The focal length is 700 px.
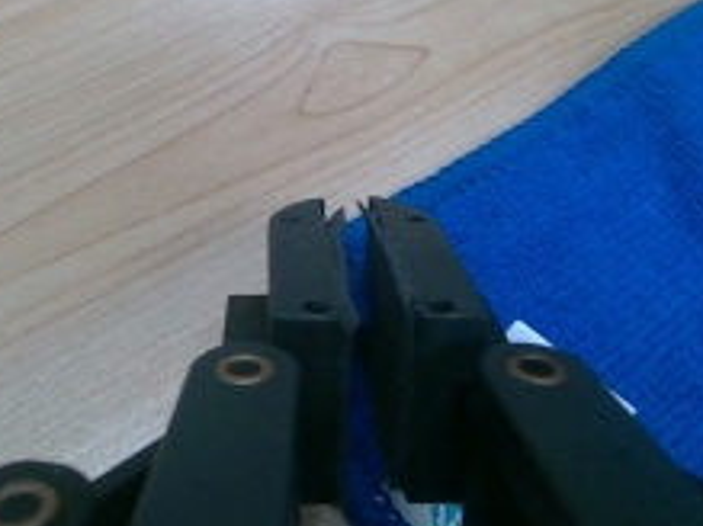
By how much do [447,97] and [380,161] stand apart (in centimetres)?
2.1

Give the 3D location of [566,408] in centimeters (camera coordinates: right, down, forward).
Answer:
(1.9, 1.3, 6.7)

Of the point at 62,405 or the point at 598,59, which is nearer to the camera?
the point at 62,405

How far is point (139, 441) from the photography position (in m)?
0.101

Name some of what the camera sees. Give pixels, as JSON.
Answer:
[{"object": "white care label", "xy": [521, 335]}]

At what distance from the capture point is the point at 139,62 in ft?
0.431

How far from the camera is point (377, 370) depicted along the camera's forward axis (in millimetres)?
89

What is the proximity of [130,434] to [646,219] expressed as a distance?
0.274 ft

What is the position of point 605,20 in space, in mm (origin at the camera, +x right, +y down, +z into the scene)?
(54, -52, 153)

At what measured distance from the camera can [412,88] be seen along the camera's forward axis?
0.138 m

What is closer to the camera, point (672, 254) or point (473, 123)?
point (672, 254)

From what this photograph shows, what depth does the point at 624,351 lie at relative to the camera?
9.9 centimetres

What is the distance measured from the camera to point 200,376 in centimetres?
7.0

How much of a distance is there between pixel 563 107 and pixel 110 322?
0.281ft

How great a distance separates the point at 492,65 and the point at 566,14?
0.078ft

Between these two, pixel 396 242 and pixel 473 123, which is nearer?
pixel 396 242

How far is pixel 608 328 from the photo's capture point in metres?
0.100

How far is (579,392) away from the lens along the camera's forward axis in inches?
2.77
